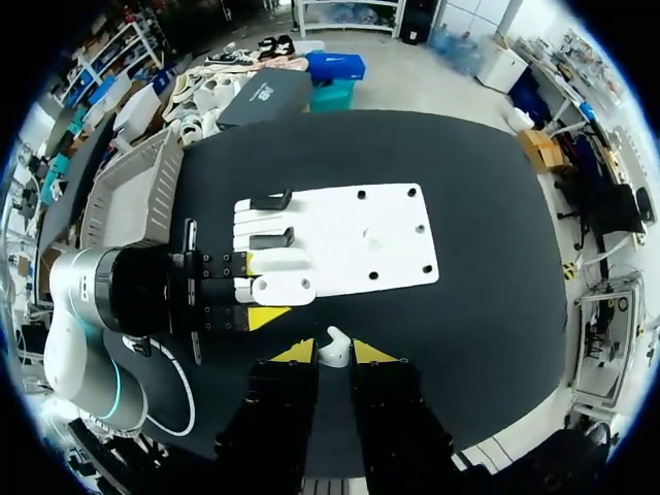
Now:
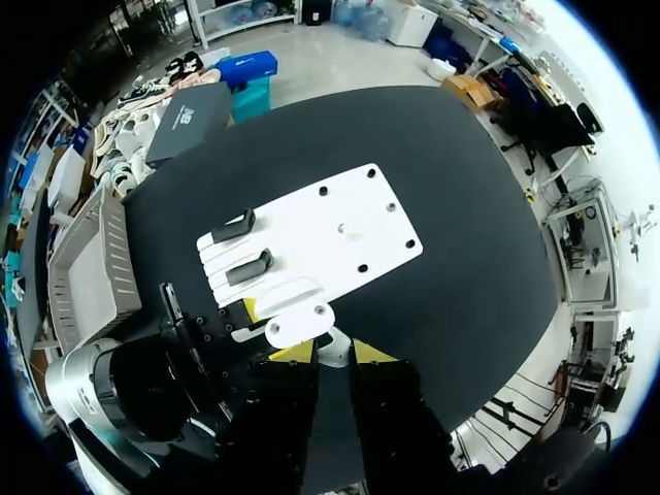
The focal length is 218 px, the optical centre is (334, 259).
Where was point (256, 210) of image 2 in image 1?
[295, 193]
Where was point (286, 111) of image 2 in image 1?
[357, 115]
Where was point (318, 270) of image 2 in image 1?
[332, 263]
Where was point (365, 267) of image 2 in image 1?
[376, 275]
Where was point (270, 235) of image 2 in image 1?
[301, 218]
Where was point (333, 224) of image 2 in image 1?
[360, 226]
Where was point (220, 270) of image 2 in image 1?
[246, 234]
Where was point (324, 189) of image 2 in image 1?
[362, 193]
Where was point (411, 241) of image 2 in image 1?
[429, 267]
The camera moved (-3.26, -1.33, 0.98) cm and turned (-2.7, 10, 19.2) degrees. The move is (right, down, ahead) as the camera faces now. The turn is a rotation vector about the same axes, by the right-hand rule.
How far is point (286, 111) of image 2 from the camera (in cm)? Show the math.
Same point in image 1: (357, 115)
Lens distortion: too large to triangulate
Depth by eye ≈ 32.7 cm
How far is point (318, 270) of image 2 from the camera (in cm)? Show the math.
Same point in image 1: (332, 263)
Lens distortion: small
Corrected for the turn = (332, 263) rotated by (2.7, -10, -19.2) degrees = (294, 260)
Shift in x = 294 − 318 = -24 px
Pixels from centre = 294 − 334 = -40 px
Depth = (focal length × move right − pixels from centre × move ahead) ÷ shift = (218 × (-3.26) − (-40) × 0.98) ÷ (-24) = (-710.68 − (-39.2)) ÷ (-24) = -671.48 ÷ (-24) = 28.0 cm
